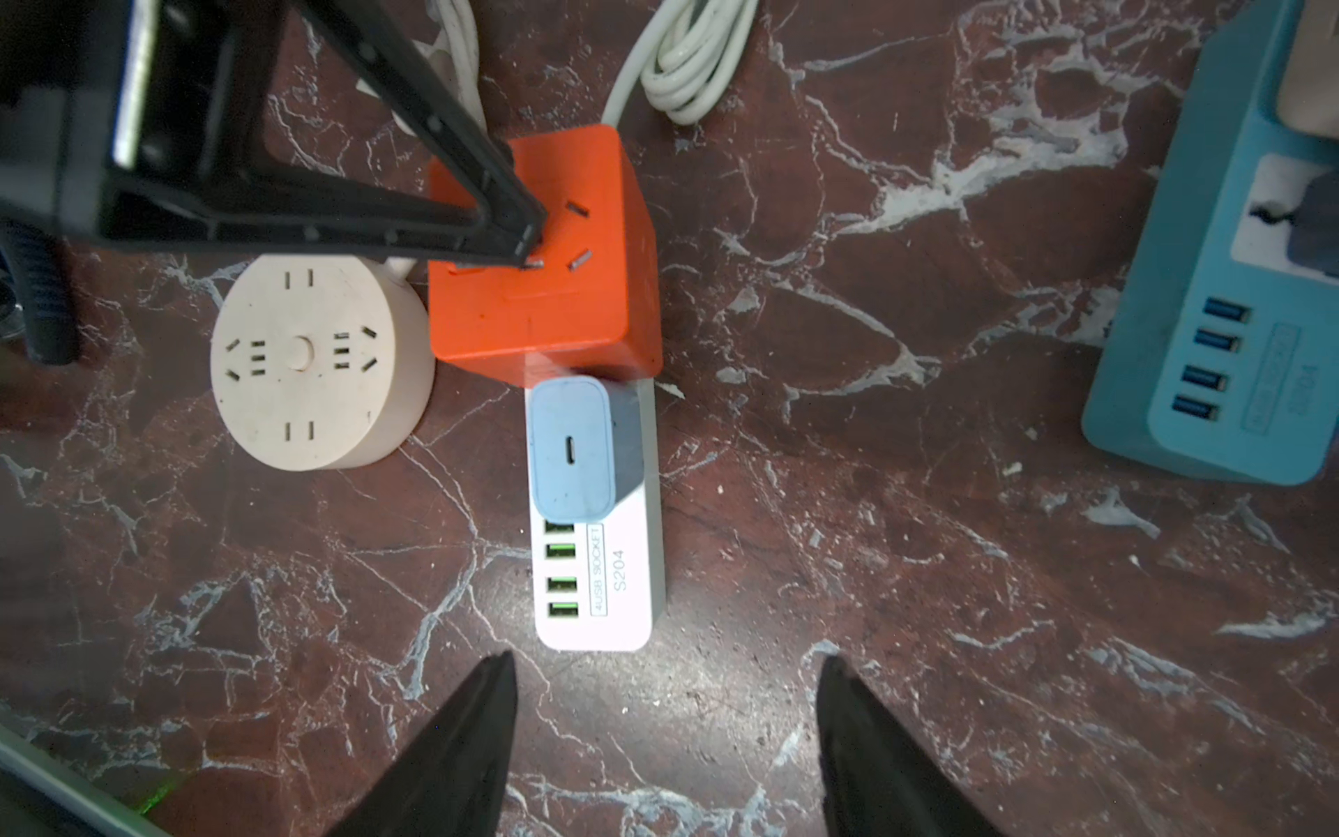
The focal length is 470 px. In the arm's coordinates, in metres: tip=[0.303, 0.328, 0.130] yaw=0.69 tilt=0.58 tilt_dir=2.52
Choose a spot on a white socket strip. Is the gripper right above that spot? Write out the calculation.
White socket strip: at (616, 579)
Going straight down, the gripper lands at: (703, 563)
Error right in the image ≈ -0.033 m
Error up in the image ≈ -0.002 m
Image right, in the arm's axes = (cos(yaw), sin(yaw)) = (cos(0.69), sin(0.69)) = (0.771, 0.637)
Image up, in the arm's axes = (-sin(yaw), cos(yaw)) = (-0.637, 0.771)
Move = error right * image right + error up * image up = -0.033 * (0.771, 0.637) + (-0.002) * (-0.637, 0.771) = (-0.024, -0.023) m
Target = tip + move = (0.303, 0.328) + (-0.024, -0.023) = (0.279, 0.305) m
Length of the move = sqrt((-0.024)^2 + (-0.023)^2) = 0.033 m
Lined up (within 0.02 m)? 0.033 >= 0.02, so no
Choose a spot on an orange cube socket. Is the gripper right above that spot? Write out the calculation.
Orange cube socket: at (551, 290)
Going straight down, the gripper lands at: (703, 563)
Error right in the image ≈ -0.034 m
Error up in the image ≈ 0.085 m
Image right, in the arm's axes = (cos(yaw), sin(yaw)) = (cos(0.69), sin(0.69)) = (0.771, 0.637)
Image up, in the arm's axes = (-sin(yaw), cos(yaw)) = (-0.637, 0.771)
Move = error right * image right + error up * image up = -0.034 * (0.771, 0.637) + 0.085 * (-0.637, 0.771) = (-0.080, 0.044) m
Target = tip + move = (0.303, 0.328) + (-0.080, 0.044) = (0.223, 0.372) m
Length of the move = sqrt((-0.080)^2 + 0.044^2) = 0.091 m
Lined up (within 0.02 m)? 0.091 >= 0.02, so no
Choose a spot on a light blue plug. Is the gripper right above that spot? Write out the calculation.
Light blue plug: at (572, 445)
Going straight down, the gripper lands at: (703, 563)
Error right in the image ≈ -0.036 m
Error up in the image ≈ 0.046 m
Image right, in the arm's axes = (cos(yaw), sin(yaw)) = (cos(0.69), sin(0.69)) = (0.771, 0.637)
Image up, in the arm's axes = (-sin(yaw), cos(yaw)) = (-0.637, 0.771)
Move = error right * image right + error up * image up = -0.036 * (0.771, 0.637) + 0.046 * (-0.637, 0.771) = (-0.057, 0.013) m
Target = tip + move = (0.303, 0.328) + (-0.057, 0.013) = (0.246, 0.341) m
Length of the move = sqrt((-0.057)^2 + 0.013^2) = 0.058 m
Lined up (within 0.02 m)? 0.058 >= 0.02, so no
